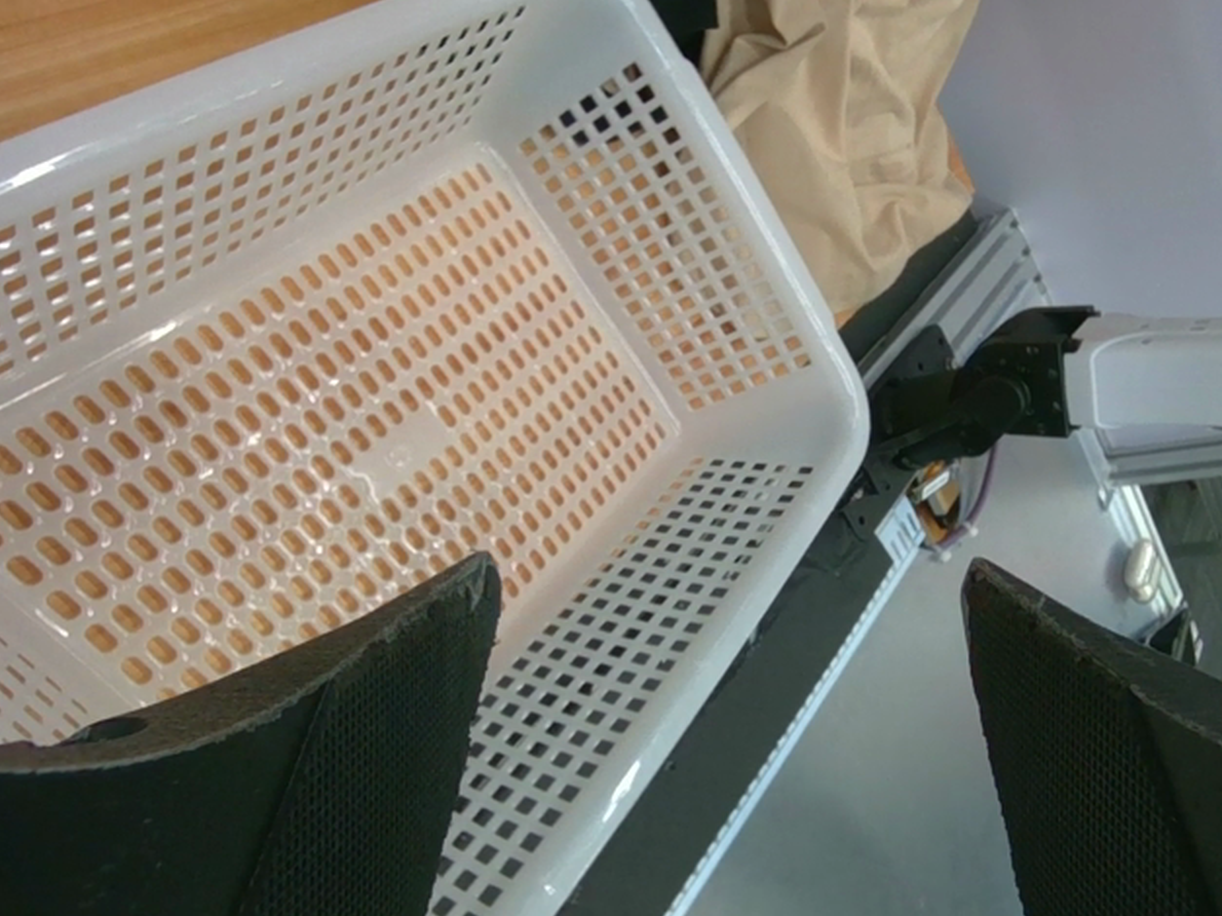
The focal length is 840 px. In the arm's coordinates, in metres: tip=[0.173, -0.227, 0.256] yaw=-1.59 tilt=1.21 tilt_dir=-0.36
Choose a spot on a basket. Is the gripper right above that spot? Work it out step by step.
Basket: pixel (751, 283)
Going straight down, the gripper lands at: (303, 600)
Gap right in the image ≈ 0.165 m
Gap up in the image ≈ 0.158 m
Image right, in the arm's axes = (cos(yaw), sin(yaw)) = (cos(-1.59), sin(-1.59)) = (-0.019, -1.000)
Image up, in the arm's axes = (-sin(yaw), cos(yaw)) = (1.000, -0.019)
Move = gap right × image right + gap up × image up = 0.165 × (-0.019, -1.000) + 0.158 × (1.000, -0.019) = (0.155, -0.168) m
Goal = tip + move = (0.173, -0.227) + (0.155, -0.168) = (0.328, -0.395) m
Distance to move = √(0.155² + (-0.168)²) = 0.229 m
Lined up (within 0.02 m)? 0.229 ≥ 0.02, so no
